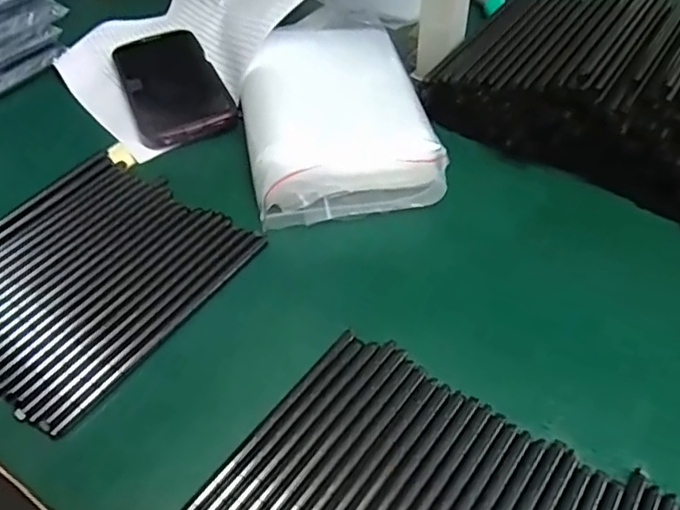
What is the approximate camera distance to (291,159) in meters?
0.433

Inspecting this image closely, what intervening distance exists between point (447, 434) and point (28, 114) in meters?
0.487

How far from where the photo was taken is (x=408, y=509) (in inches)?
11.55

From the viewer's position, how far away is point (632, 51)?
0.449 metres

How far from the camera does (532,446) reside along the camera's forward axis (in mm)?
315

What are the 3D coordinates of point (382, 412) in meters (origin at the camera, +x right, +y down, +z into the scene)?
(0.023, 0.086, 0.329)

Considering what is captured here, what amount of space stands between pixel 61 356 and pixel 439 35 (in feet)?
1.255

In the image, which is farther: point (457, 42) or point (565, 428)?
point (457, 42)

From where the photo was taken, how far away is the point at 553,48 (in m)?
0.483

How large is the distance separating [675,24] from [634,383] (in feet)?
0.968

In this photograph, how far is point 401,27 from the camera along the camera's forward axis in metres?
0.595

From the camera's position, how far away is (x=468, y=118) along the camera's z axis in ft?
1.582

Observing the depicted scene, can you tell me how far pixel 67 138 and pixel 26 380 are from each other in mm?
290

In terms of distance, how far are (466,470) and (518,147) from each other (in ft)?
0.844

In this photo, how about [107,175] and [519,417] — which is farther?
[107,175]

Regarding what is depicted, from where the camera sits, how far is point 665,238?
1.392ft

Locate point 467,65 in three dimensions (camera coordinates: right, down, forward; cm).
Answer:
(10.3, -15.2, 48.5)

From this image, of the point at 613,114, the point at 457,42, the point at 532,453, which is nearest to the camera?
the point at 532,453

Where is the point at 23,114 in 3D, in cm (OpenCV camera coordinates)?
(-29.9, -13.2, 57.1)

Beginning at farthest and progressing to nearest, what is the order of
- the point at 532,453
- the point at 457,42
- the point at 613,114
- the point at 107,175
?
the point at 457,42 → the point at 107,175 → the point at 613,114 → the point at 532,453

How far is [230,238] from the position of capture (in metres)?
0.420

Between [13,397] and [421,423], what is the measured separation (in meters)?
0.229

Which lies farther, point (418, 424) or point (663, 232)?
point (663, 232)
